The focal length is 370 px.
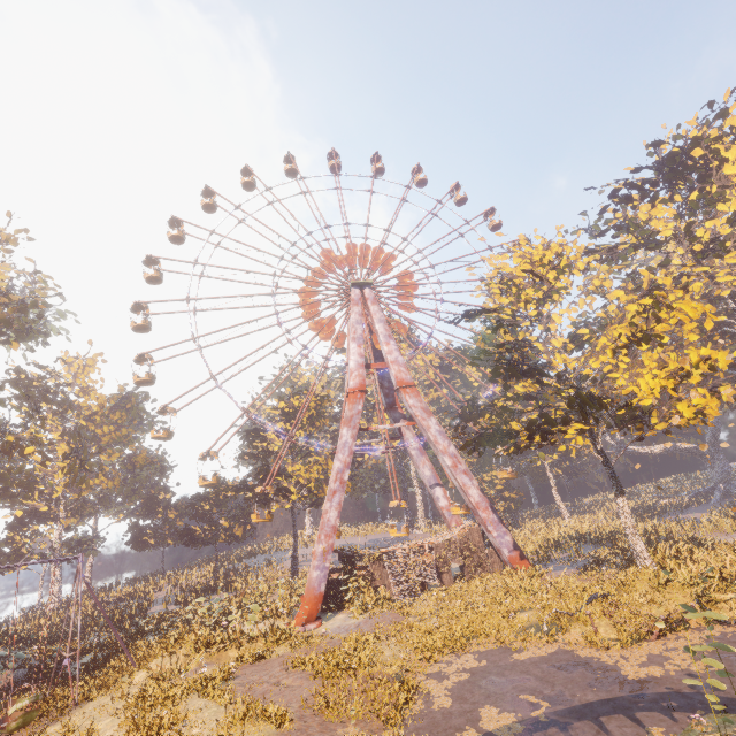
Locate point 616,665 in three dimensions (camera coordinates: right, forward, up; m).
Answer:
(8.43, 12.46, -10.07)

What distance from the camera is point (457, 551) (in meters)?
27.9

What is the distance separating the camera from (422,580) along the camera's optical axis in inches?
985

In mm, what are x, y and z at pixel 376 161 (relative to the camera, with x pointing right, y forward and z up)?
(1130, 48219, 27048)

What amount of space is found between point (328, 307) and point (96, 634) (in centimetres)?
3228

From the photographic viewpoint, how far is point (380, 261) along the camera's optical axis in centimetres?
4212

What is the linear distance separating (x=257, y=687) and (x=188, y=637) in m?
8.74

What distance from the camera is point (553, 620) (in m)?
16.2

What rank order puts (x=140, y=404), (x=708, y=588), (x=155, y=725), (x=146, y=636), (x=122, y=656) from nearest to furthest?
(x=155, y=725) < (x=708, y=588) < (x=122, y=656) < (x=146, y=636) < (x=140, y=404)

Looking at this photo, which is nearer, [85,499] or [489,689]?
[489,689]

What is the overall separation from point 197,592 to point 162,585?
33.0 ft

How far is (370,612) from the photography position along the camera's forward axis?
2167cm

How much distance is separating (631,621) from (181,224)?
46063 millimetres

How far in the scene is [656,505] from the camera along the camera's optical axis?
5359cm

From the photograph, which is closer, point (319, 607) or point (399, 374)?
point (319, 607)

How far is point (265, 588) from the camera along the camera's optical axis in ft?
119

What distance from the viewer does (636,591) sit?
1612cm

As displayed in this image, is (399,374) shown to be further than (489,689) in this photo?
Yes

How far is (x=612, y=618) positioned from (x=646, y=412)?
1287 cm

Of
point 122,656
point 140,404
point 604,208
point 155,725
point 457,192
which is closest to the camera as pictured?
point 155,725

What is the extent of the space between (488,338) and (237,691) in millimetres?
21776

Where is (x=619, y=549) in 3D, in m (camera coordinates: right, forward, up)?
(19.43, 28.45, -14.00)

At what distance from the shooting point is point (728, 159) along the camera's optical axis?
1018 inches
